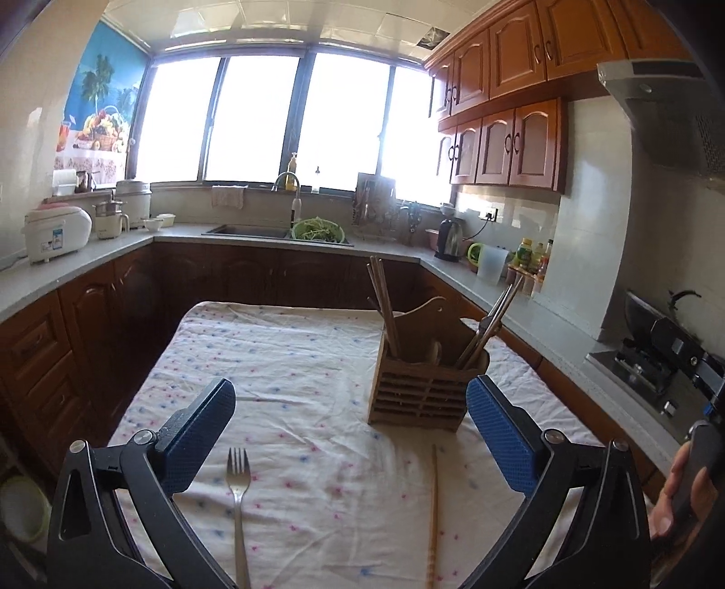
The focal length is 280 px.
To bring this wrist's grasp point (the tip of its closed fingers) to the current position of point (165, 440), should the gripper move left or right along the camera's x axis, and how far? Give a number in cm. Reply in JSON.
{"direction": "left", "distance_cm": 5.3}

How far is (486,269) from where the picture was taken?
44.78 inches

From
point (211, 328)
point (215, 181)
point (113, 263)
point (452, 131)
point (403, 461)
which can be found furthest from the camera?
point (215, 181)

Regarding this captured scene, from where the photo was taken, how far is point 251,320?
2.034 ft

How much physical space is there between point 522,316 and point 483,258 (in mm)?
434

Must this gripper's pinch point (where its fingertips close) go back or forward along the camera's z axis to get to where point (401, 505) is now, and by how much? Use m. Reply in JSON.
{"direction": "forward", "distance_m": 0.118}

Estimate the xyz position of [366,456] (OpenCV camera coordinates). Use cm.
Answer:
(2.3, 20.3, 31.8)

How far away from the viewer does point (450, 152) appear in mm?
1600

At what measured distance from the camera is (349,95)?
1719 millimetres

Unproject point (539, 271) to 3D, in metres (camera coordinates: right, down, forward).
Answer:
(0.884, -0.122, 1.078)

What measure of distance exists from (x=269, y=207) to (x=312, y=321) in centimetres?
132.9

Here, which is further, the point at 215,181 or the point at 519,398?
the point at 215,181

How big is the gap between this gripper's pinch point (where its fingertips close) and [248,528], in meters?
0.23

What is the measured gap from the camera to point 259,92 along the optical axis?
1.61 metres

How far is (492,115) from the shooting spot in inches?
44.21

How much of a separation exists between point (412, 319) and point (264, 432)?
0.841 feet

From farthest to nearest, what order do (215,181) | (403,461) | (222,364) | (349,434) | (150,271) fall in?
(215,181), (150,271), (222,364), (349,434), (403,461)

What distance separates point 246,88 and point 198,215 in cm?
106.5

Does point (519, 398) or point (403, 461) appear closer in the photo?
point (403, 461)

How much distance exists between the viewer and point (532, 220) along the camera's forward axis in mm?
1236

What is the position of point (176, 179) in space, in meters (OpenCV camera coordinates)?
(-1.322, -0.911, 1.720)

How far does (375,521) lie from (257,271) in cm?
126.4

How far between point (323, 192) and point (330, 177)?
157 mm

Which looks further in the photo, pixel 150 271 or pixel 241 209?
pixel 241 209

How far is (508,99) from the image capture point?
889 millimetres

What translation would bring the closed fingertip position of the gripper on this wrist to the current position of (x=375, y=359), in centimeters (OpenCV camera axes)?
(5.3, 8.9, 41.7)

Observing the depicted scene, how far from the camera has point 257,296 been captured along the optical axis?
137.9cm
